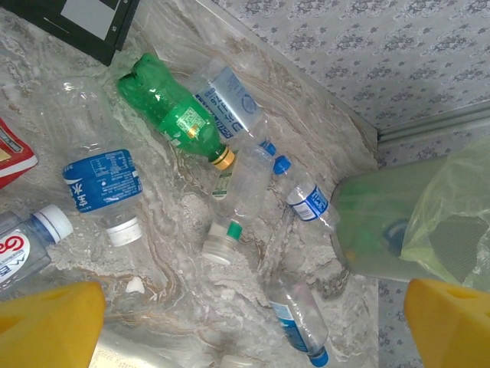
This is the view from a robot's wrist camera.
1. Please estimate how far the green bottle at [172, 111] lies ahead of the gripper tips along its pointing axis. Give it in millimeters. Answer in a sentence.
Along the tool axis, the green bottle at [172, 111] sits beyond the tool tip by 268 mm.
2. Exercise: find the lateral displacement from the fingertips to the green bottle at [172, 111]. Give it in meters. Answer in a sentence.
Measured left/right from the fingertips, the green bottle at [172, 111] sits 0.089 m to the left.
